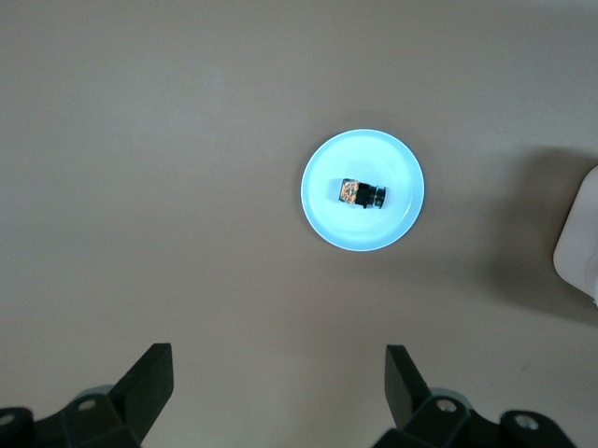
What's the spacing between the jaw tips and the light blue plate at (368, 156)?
43.9 cm
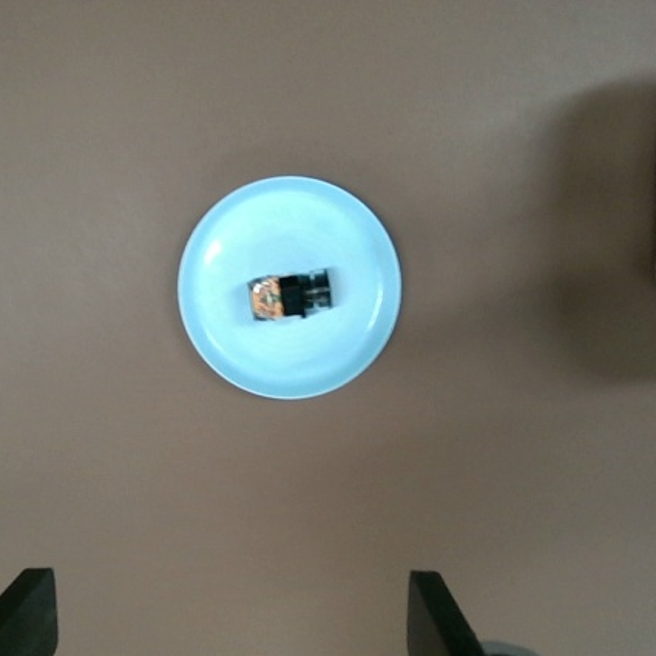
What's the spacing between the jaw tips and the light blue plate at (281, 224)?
38.7 cm
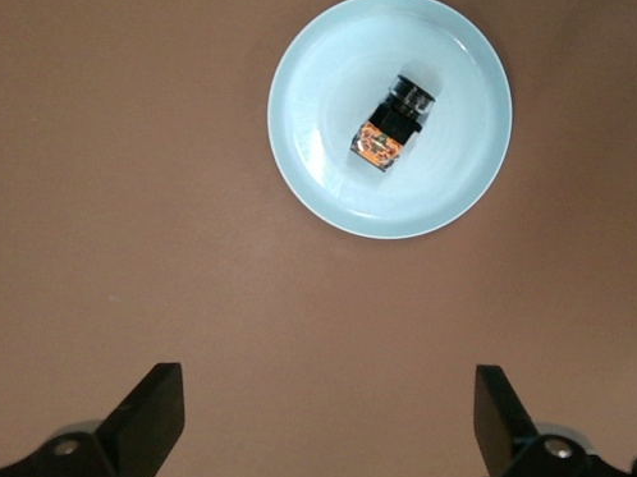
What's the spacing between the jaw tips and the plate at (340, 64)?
27.5 cm
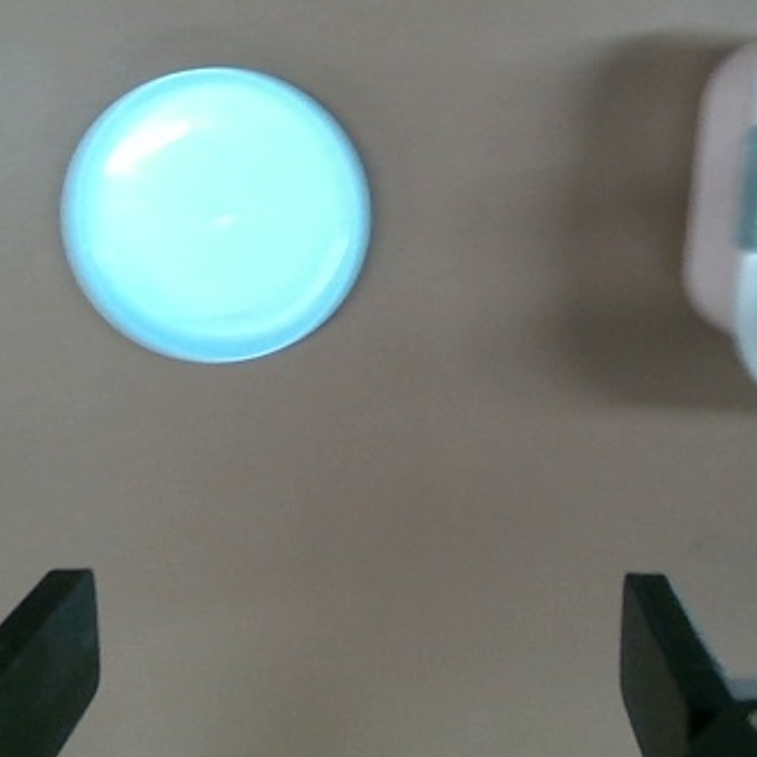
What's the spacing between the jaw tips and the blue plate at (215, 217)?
44.0 cm
